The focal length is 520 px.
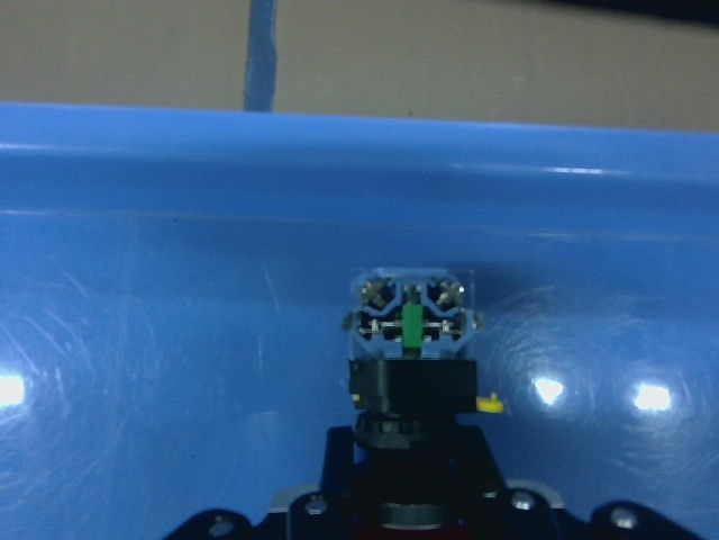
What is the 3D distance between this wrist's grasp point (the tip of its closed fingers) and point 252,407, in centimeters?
4.9

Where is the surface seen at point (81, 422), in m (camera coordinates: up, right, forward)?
(-0.046, -0.087, 0.161)

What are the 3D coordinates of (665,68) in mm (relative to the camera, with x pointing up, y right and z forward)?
(69, 102, 174)

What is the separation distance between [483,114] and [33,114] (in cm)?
13.3

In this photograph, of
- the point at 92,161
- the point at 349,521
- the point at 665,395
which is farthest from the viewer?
the point at 665,395

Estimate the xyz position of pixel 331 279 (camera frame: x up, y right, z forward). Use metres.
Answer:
(-0.002, -0.010, 0.165)

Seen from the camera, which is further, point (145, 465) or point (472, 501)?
point (145, 465)

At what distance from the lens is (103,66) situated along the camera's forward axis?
6.76 inches

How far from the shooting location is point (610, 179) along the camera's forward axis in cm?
14.2

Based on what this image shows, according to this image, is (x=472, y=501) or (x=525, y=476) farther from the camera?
(x=525, y=476)

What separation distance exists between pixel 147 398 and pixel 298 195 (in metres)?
0.079

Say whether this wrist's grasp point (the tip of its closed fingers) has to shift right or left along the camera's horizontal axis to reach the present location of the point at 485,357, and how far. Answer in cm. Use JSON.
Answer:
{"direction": "right", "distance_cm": 2.6}

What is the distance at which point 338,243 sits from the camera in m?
0.166

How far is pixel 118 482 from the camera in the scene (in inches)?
6.26

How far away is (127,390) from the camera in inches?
6.36

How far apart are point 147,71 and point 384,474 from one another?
14.5 centimetres

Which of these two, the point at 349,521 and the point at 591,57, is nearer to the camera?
the point at 349,521

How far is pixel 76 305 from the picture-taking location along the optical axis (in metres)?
0.164

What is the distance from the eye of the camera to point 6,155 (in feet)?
0.463

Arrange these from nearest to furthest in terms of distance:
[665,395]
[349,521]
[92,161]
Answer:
1. [349,521]
2. [92,161]
3. [665,395]

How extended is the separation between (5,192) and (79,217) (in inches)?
0.83

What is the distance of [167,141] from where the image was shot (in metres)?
0.139

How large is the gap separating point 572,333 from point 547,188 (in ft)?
0.159

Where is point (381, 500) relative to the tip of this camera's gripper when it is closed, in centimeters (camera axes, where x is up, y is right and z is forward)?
(0.5, -0.8, -4.0)

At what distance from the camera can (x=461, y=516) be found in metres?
0.123

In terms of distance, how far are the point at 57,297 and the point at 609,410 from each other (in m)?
0.176
